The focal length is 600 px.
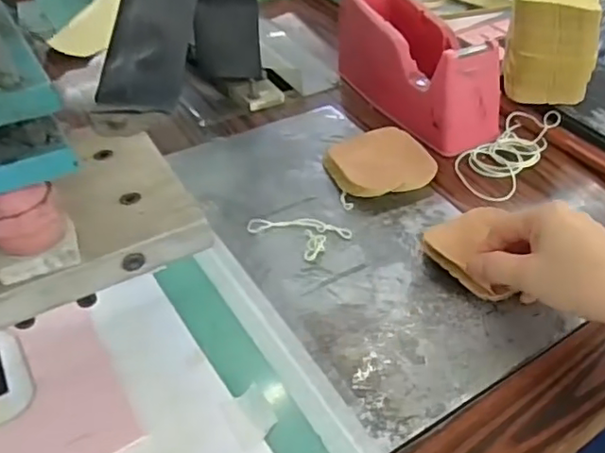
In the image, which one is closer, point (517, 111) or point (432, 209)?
point (432, 209)

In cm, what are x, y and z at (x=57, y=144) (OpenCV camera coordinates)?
(-9.8, -3.3, 28.2)

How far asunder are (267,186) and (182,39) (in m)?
0.140

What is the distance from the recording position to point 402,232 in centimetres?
46.7

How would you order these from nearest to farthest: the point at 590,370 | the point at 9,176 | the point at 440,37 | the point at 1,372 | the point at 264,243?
1. the point at 9,176
2. the point at 590,370
3. the point at 1,372
4. the point at 264,243
5. the point at 440,37

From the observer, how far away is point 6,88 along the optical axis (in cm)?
26.3

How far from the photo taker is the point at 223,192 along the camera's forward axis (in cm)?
53.6

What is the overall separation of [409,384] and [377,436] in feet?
0.132

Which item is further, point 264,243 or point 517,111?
point 517,111

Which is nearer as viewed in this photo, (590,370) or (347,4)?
(590,370)

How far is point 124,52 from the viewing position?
0.460 meters

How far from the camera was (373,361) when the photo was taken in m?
0.376

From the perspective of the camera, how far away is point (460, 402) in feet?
1.132

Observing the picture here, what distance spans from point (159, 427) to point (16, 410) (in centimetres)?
8.5

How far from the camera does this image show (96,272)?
0.319 m

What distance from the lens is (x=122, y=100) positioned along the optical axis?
42.7cm

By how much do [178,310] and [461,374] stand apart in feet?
0.639

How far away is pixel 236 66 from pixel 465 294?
0.348 m

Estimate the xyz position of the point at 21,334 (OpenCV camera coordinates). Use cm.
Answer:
(-17.1, 7.0, 42.8)

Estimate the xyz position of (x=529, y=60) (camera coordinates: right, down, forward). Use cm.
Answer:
(21.3, -15.7, 53.4)

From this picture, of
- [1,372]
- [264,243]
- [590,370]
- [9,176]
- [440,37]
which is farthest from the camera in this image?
[440,37]

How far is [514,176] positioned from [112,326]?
332 mm

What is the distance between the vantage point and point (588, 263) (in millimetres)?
314
